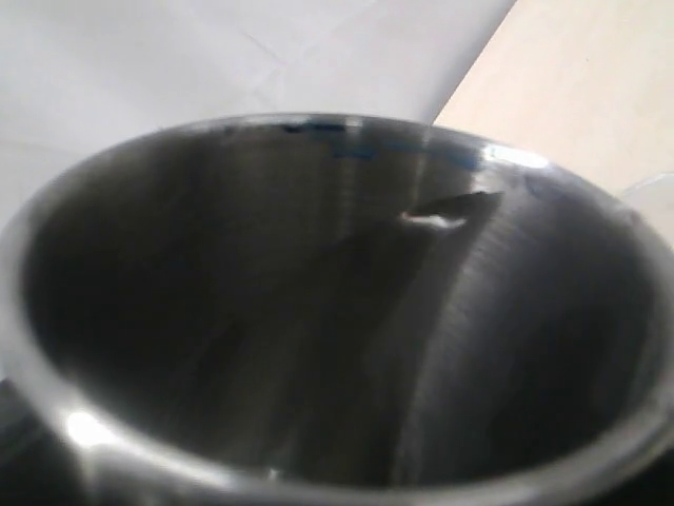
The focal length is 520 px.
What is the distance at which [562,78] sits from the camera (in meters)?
0.510

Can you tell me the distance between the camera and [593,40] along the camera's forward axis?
1.699 ft

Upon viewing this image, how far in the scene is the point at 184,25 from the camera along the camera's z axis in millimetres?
435

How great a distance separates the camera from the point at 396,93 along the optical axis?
0.572 m

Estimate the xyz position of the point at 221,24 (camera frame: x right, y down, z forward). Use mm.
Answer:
(-98, -177, 452)

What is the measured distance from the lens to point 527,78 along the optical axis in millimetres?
553

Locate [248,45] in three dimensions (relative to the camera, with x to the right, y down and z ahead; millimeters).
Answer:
(-78, -164, 466)

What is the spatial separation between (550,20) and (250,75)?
0.366 meters

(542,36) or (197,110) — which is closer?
(197,110)

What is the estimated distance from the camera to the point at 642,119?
0.402 metres

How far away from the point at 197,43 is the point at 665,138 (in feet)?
1.215

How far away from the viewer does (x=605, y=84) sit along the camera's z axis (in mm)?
460

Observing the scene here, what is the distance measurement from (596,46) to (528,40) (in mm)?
113

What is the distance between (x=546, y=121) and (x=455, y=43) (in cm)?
19.7

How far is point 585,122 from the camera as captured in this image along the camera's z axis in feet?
1.460

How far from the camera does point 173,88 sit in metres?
0.431

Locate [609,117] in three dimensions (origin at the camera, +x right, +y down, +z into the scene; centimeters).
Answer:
(22.4, -9.2, 42.9)

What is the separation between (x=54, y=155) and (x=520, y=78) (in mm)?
457

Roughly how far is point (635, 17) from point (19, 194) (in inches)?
21.76

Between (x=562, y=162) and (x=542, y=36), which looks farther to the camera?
(x=542, y=36)

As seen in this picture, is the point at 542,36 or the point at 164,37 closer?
the point at 164,37
